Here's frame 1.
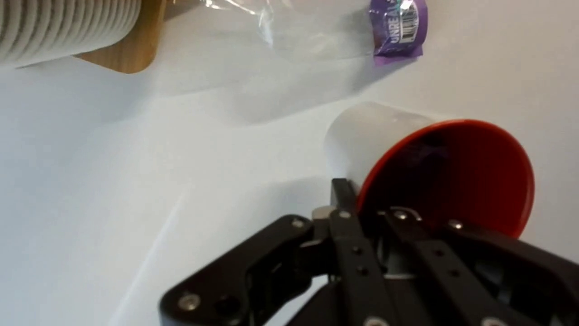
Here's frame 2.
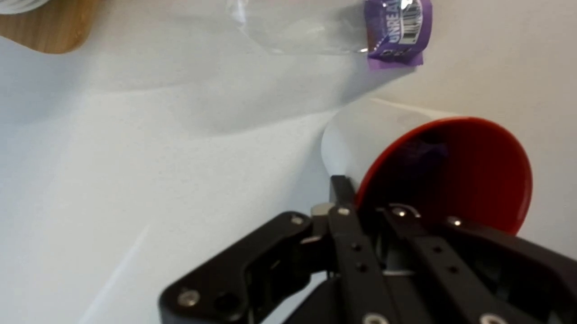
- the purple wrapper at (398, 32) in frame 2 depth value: 21.4 cm.
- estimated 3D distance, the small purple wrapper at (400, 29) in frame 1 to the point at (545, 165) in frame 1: 21.4 cm.
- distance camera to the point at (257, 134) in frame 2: 25.0 cm.
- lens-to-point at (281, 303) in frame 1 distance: 11.5 cm.
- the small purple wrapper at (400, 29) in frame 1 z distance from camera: 25.7 cm.
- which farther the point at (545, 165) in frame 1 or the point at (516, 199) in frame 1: The point at (545, 165) in frame 1.
